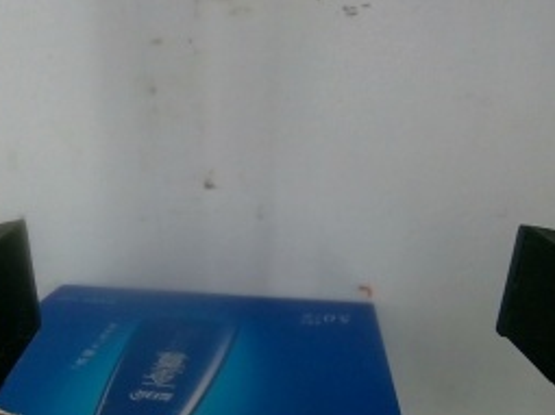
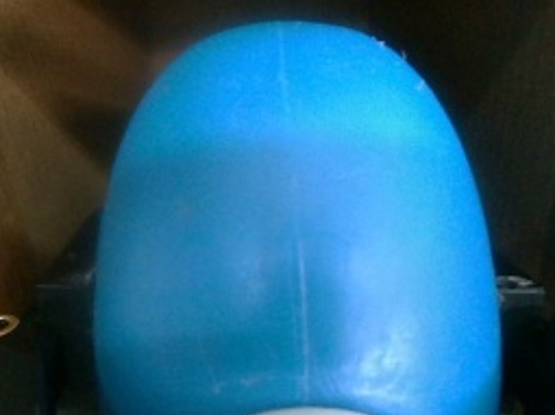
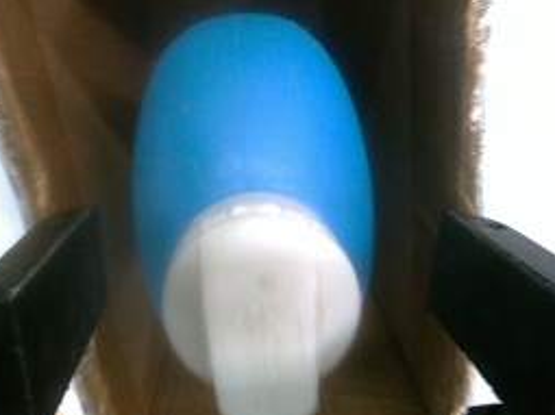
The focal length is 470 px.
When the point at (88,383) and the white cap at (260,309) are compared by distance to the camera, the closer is the white cap at (260,309).
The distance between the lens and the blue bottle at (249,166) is 3.5 in.
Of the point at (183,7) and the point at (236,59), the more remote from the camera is the point at (183,7).
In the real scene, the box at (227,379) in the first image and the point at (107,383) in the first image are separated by 2.5 in, point to point.
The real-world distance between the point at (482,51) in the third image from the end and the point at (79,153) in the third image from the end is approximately 10.9 in.
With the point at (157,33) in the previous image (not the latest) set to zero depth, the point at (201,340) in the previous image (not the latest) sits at -5.3 in.
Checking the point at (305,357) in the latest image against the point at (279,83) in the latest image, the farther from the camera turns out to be the point at (279,83) in the latest image.
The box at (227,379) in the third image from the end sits 9.9 in from the camera.
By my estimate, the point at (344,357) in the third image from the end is 11.0 in from the camera.
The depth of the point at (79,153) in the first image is 13.2 in.
